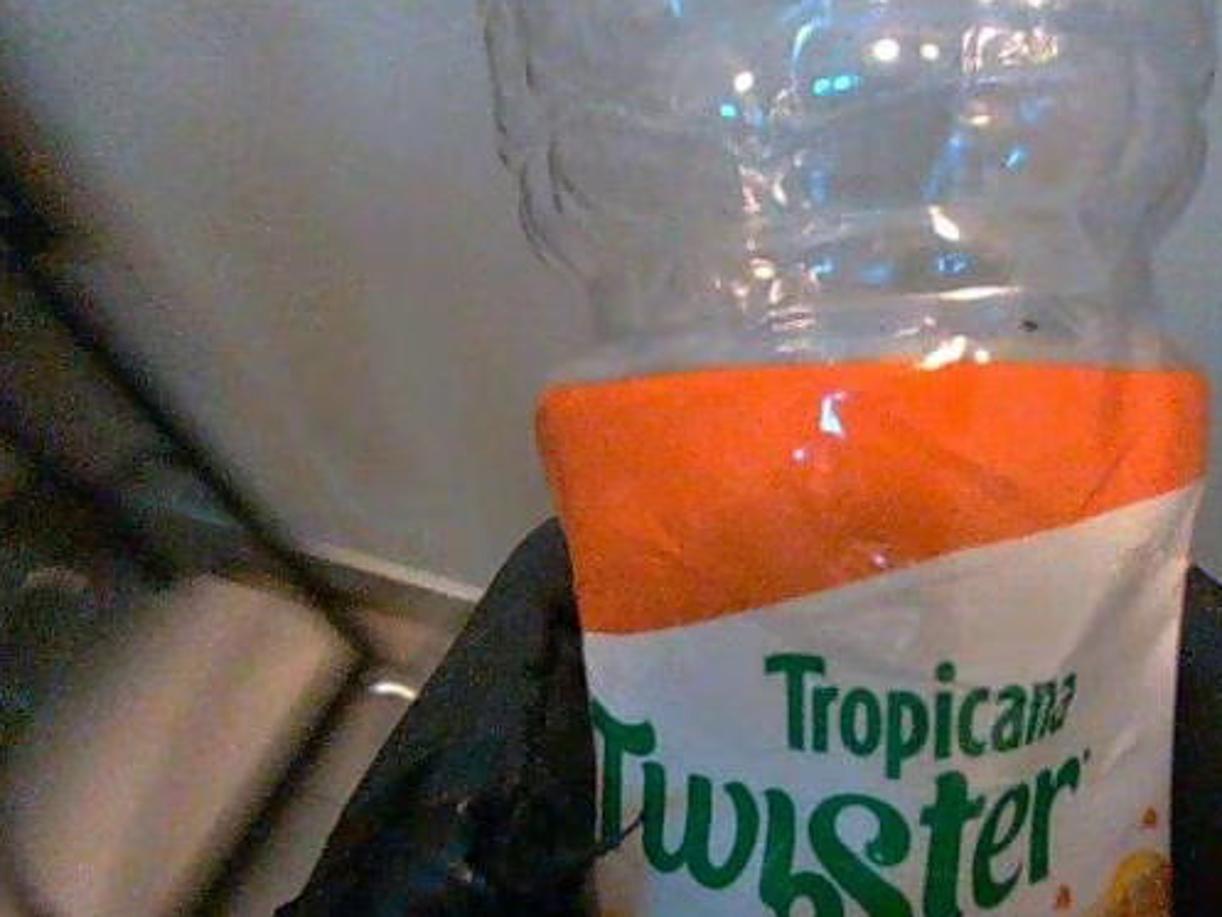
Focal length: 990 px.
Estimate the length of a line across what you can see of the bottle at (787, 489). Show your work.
Real span ≈ 4.3 cm
Edge pixels: (554, 489), (1198, 489)
Span in pixels = 1198 − 554 = 644 px
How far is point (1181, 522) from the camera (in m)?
0.07
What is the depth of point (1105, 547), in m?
0.06
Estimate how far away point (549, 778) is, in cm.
6.0
